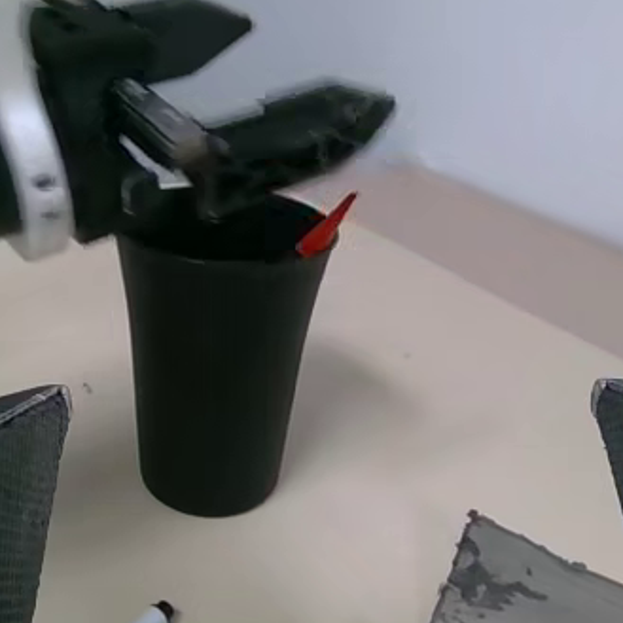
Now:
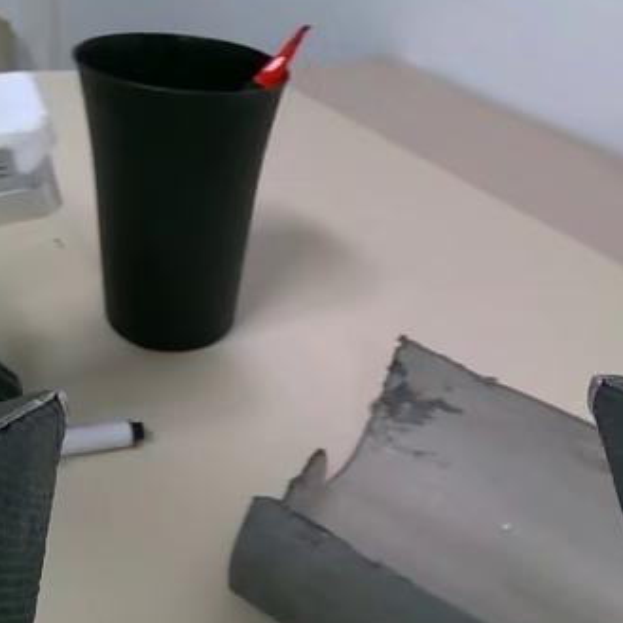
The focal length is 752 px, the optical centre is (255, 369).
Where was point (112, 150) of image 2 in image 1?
[151, 319]
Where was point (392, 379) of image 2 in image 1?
[463, 558]
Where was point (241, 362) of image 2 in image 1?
[289, 530]
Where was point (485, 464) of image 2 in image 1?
out of view
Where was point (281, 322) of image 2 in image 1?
[328, 477]
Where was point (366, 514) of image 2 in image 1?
out of view
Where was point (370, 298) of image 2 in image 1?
[420, 442]
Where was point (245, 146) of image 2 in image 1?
[292, 309]
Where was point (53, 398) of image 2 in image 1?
on the gripper
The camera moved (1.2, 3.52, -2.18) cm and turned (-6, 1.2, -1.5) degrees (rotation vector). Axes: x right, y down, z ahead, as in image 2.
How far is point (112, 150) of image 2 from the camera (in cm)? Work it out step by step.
In image 1: (151, 319)
Lens distortion: small
Without the rotation = (151, 319) rotated by (6, -1.2, 1.5) degrees = (136, 236)
Parallax in y = 236 - 150 = 86 px
Pixels from centre = 236 - 369 = -133 px
Depth = (focal length · move down - pixels from centre · move ahead) / parallax = (752 · 3.52 - (-133) · (-2.18)) / 86 = (2647.04 - 289.94) / 86 = 2357.1 / 86 = 27.4 cm
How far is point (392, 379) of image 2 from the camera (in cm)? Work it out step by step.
In image 1: (463, 558)
Lens distortion: small
Without the rotation = (463, 558) rotated by (6, -1.2, 1.5) degrees = (438, 480)
Parallax in y = 480 - 379 = 101 px
Pixels from centre = 480 - 369 = 111 px
Depth = (focal length · move down - pixels from centre · move ahead) / parallax = (752 · 3.52 - 111 · (-2.18)) / 101 = (2647.04 - (-241.98)) / 101 = 2889.02 / 101 = 28.6 cm
